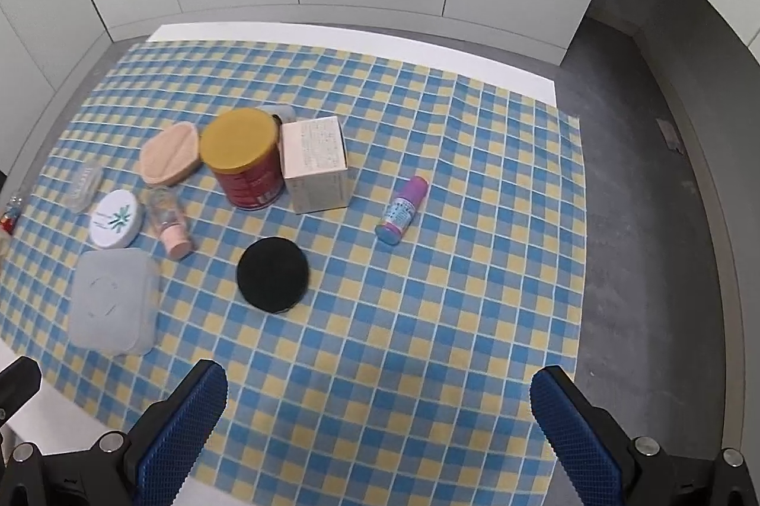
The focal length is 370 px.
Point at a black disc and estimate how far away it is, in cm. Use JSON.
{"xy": [274, 265], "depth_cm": 25.4}
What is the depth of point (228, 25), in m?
0.373
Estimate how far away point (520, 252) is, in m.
0.273
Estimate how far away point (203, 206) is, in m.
0.278
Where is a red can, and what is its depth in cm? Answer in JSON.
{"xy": [241, 143], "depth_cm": 22.8}
